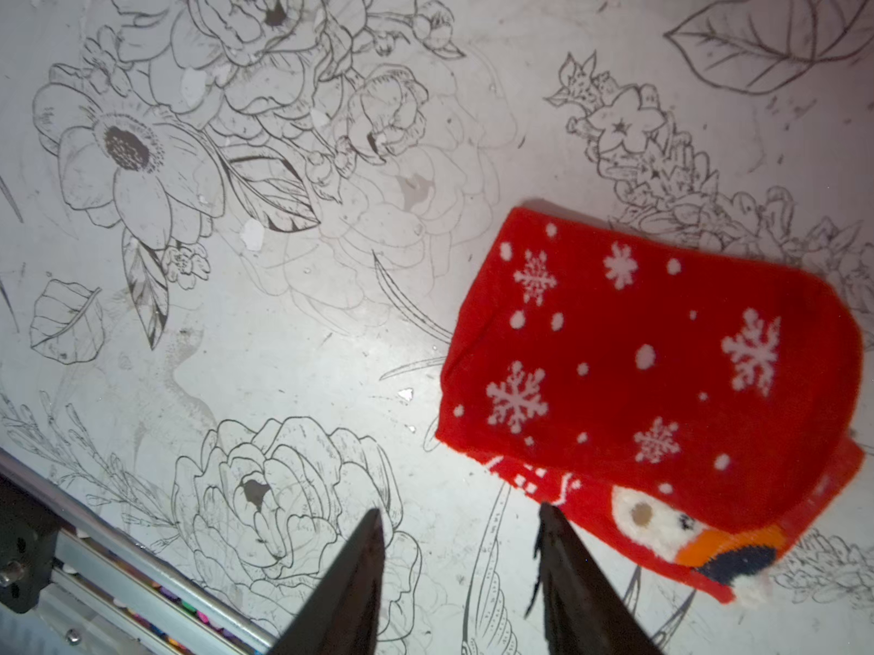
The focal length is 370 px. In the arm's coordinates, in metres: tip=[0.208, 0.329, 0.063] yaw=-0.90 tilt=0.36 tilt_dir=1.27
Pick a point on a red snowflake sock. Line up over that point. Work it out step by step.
Red snowflake sock: at (651, 374)
Where the gripper would land: (484, 456)
Gap right in the picture ≈ 0.053 m
Gap up in the picture ≈ 0.030 m
Picture right, in the arm's axes = (cos(yaw), sin(yaw)) = (cos(-0.90), sin(-0.90)) = (0.622, -0.783)
Picture up, in the arm's axes = (-sin(yaw), cos(yaw)) = (0.783, 0.622)
Move = gap right × picture right + gap up × picture up = 0.053 × (0.622, -0.783) + 0.030 × (0.783, 0.622) = (0.056, -0.023) m
Target = tip + move = (0.208, 0.329) + (0.056, -0.023) = (0.264, 0.306) m
Length of the move = √(0.056² + (-0.023)²) = 0.061 m
Lined up before moving (within 0.02 m)? 0.061 ≥ 0.02, so no
